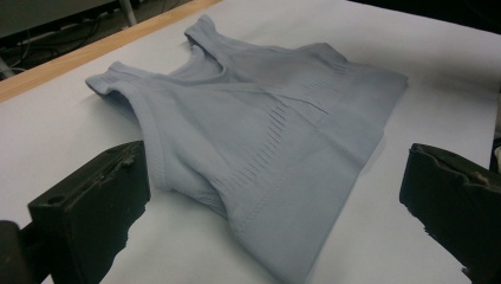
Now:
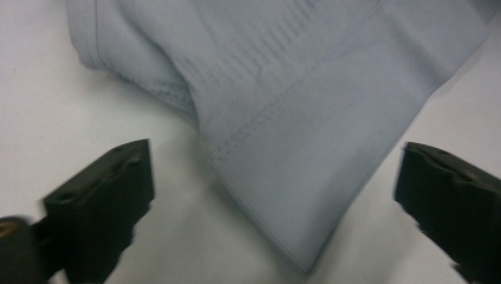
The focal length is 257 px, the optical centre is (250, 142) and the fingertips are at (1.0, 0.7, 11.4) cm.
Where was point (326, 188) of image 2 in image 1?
[305, 241]
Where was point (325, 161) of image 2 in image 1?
[301, 225]
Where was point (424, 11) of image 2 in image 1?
[342, 126]
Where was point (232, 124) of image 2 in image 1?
[245, 211]
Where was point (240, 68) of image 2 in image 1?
[244, 178]
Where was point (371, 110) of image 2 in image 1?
[324, 189]
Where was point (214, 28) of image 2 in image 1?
[227, 157]
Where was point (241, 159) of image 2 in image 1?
[252, 229]
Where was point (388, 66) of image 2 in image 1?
[329, 161]
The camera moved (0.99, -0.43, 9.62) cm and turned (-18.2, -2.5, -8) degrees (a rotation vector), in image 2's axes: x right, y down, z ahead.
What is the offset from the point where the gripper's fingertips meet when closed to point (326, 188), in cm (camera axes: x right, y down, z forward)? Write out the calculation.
Same point in image 1: (305, 241)
Lens distortion: small
With the camera's turn undone = (305, 241) rotated by (18.2, 2.5, 8) degrees = (305, 162)
Disparity in y = 162 − 188 = -26 px
Pixels from centre = 162 − 142 = 20 px
Depth = (focal length × move down − pixels from centre × move ahead) ÷ disparity = (257 × (-0.43) − 20 × 9.62) ÷ (-26) = (-110.51 − 192.4) ÷ (-26) = -302.91 ÷ (-26) = 11.7 cm
Right of the camera = (x − centre x) × depth ÷ focal length = (326 − 250) × 11.7 ÷ 257 = 3.5 cm
Down from the camera = (y − centre y) × depth ÷ focal length = (188 − 142) × 11.7 ÷ 257 = 2.1 cm
Offset = (right, down, depth) − fingertips = (3.5, 2.1, 11.7) − (1.0, 0.7, 11.4) = (2.5, 1.4, 0.3) cm
Between the fingers? maybe
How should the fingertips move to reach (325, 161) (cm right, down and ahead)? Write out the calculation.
Same point in image 1: (301, 225)
Lens distortion: small
With the camera's turn undone = (301, 225) rotated by (18.2, 2.5, 8) degrees = (304, 148)
Disparity in x = 304 − 325 = -21 px
Pixels from centre = 304 − 250 = 54 px
Depth = (focal length × move right − pixels from centre × move ahead) ÷ disparity = (257 × 0.99 − 54 × 9.62) ÷ (-21) = (254.43 − 519.48) ÷ (-21) = -265.05 ÷ (-21) = 12.6 cm
Right of the camera = (x − centre x) × depth ÷ focal length = (325 − 250) × 12.6 ÷ 257 = 3.7 cm
Down from the camera = (y − centre y) × depth ÷ focal length = (161 − 142) × 12.6 ÷ 257 = 0.9 cm
Offset = (right, down, depth) − fingertips = (3.7, 0.9, 12.6) − (1.0, 0.7, 11.4) = (2.7, 0.2, 1.2) cm
Between the fingers? maybe
